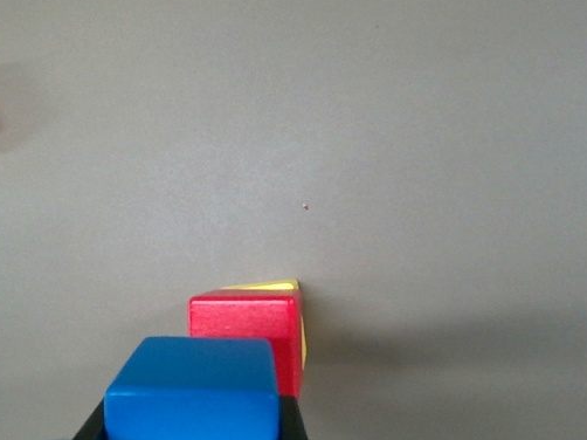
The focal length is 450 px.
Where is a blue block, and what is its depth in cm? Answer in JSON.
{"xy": [191, 405], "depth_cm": 12.8}
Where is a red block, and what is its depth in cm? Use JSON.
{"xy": [225, 313], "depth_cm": 20.2}
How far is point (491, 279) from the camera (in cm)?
27.2
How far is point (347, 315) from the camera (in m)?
0.288
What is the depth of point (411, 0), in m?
0.280
